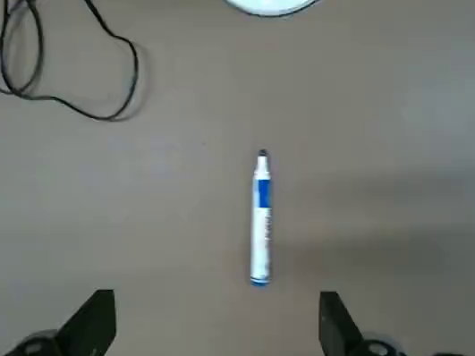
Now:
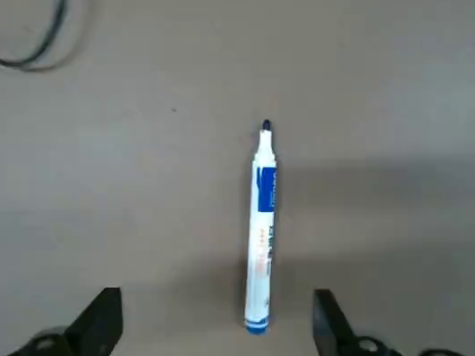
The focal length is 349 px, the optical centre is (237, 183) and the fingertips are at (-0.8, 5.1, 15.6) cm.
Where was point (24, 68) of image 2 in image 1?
[110, 120]
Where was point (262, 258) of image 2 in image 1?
[262, 237]
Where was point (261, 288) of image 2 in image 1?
[263, 257]
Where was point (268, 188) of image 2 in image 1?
[264, 193]
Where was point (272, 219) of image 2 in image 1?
[269, 213]
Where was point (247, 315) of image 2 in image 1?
[253, 274]
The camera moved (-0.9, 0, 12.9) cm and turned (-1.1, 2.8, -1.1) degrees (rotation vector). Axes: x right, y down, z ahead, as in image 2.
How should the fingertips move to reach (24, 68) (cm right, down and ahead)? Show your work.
Same point in image 1: (110, 120)
Lens distortion: small
Corrected for the turn = (110, 120) rotated by (1.1, -2.8, 1.1) degrees = (91, 109)
Disparity in x = 91 - 24 = 67 px
Pixels from centre = 91 - 237 = -146 px
Depth = (focal length * move right - pixels from centre * move ahead) / disparity = (349 * (-0.9) - (-146) * 12.9) / 67 = (-314.1 - (-1883.4)) / 67 = 1569.3 / 67 = 23.4 cm
Right of the camera ≈ -14.5 cm
Down from the camera ≈ -7.9 cm
From the fingertips = (right, down, depth) - fingertips = (-14.5, -7.9, 23.4) - (-0.8, 5.1, 15.6) = (-13.7, -13.0, 7.8) cm
Between the fingers? no
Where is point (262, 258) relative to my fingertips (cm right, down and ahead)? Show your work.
Same point in image 1: (262, 237)
Lens distortion: small
Corrected for the turn = (262, 237) rotated by (1.1, -2.8, 1.1) degrees = (244, 230)
Disparity in y = 230 - 258 = -28 px
Pixels from centre = 230 - 183 = 47 px
Depth = (focal length * move down - pixels from centre * move ahead) / disparity = (349 * 0 - 47 * 12.9) / (-28) = (0 - 606.3) / (-28) = -606.3 / (-28) = 21.7 cm
Right of the camera = (x - centre x) * depth / focal length = (262 - 237) * 21.7 / 349 = 1.6 cm
Down from the camera = (y - centre y) * depth / focal length = (258 - 183) * 21.7 / 349 = 4.7 cm
From the fingertips = (right, down, depth) - fingertips = (1.6, 4.7, 21.7) - (-0.8, 5.1, 15.6) = (2.4, -0.4, 6.1) cm
Between the fingers? no
